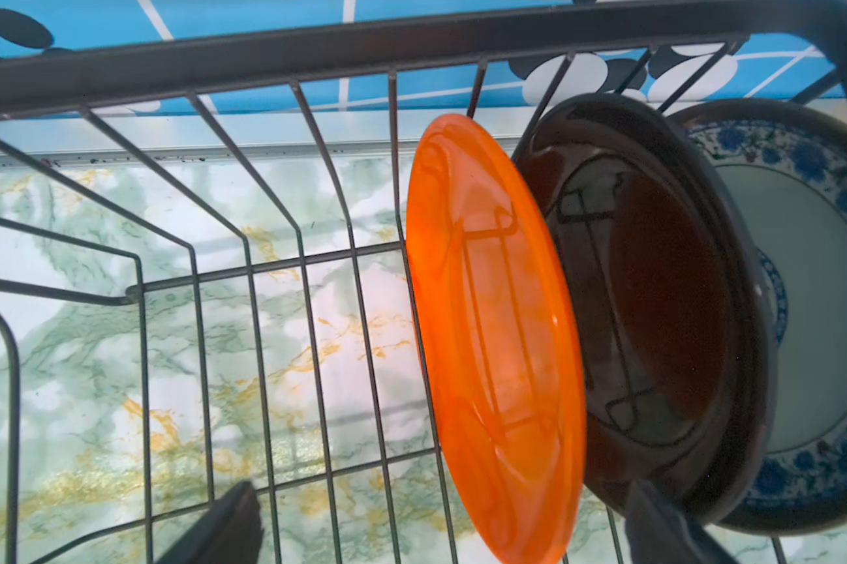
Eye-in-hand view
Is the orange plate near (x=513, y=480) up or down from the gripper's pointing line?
Move down.
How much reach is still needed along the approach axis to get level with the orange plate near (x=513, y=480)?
Still 40 mm.
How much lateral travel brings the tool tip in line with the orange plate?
Should be 27 mm to the right.
